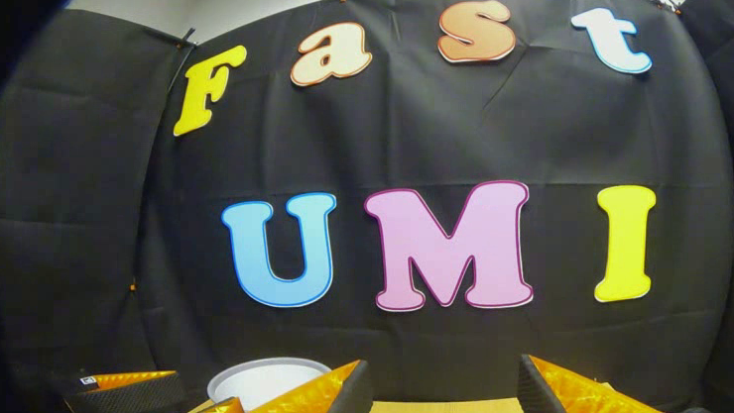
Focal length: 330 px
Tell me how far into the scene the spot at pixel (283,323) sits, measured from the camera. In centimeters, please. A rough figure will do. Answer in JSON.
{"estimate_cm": 51}
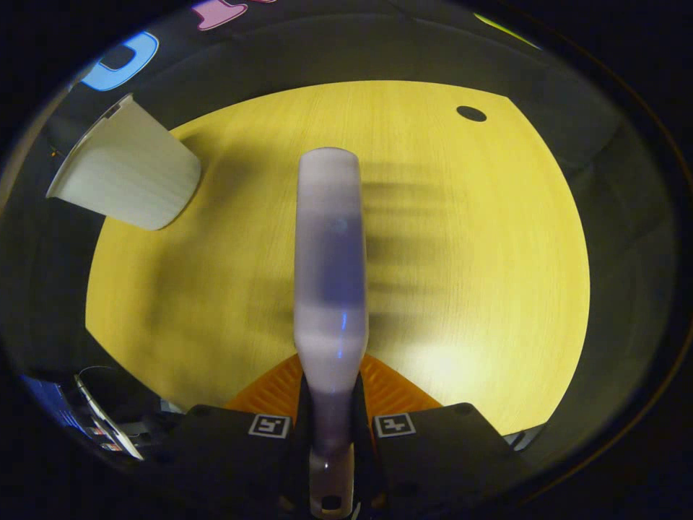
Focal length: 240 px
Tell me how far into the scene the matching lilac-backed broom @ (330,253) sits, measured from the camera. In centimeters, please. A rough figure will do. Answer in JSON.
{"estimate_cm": 10}
